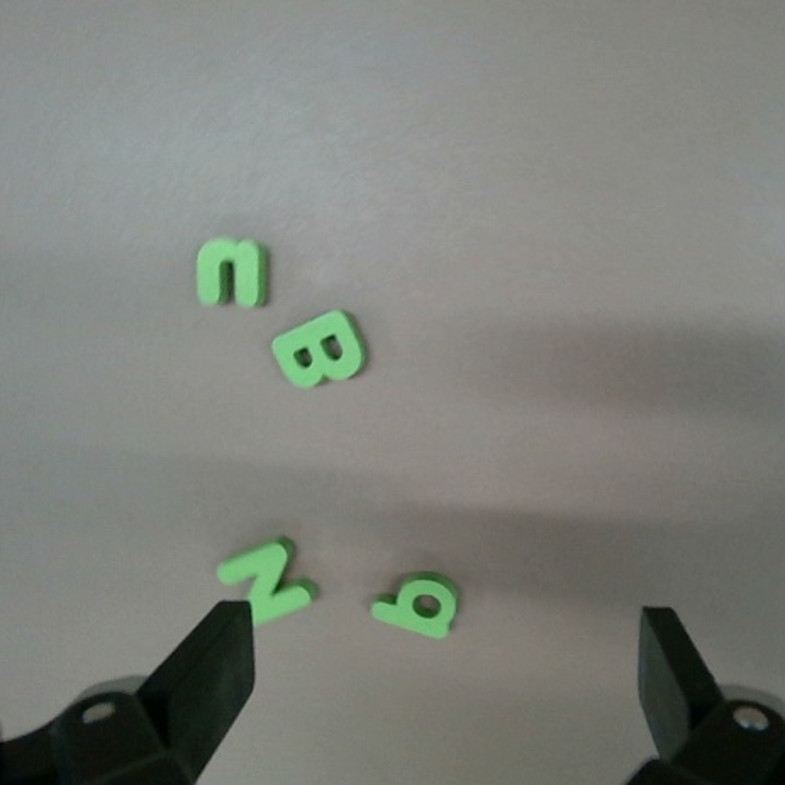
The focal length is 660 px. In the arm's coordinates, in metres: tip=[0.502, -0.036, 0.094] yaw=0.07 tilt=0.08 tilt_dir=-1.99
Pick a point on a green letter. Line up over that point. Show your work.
Green letter: at (322, 348)
Going straight down, the gripper lands at: (472, 502)
Offset right in the image ≈ -0.055 m
Offset up in the image ≈ 0.065 m
Image right, in the arm's axes = (cos(yaw), sin(yaw)) = (cos(0.07), sin(0.07)) = (0.998, 0.070)
Image up, in the arm's axes = (-sin(yaw), cos(yaw)) = (-0.070, 0.998)
Move = offset right × image right + offset up × image up = -0.055 × (0.998, 0.070) + 0.065 × (-0.070, 0.998) = (-0.059, 0.061) m
New position = tip + move = (0.502, -0.036) + (-0.059, 0.061) = (0.443, 0.025) m
Distance to move = √((-0.059)² + 0.061²) = 0.085 m
Lined up before the move (within 0.02 m)? 0.085 ≥ 0.02, so no
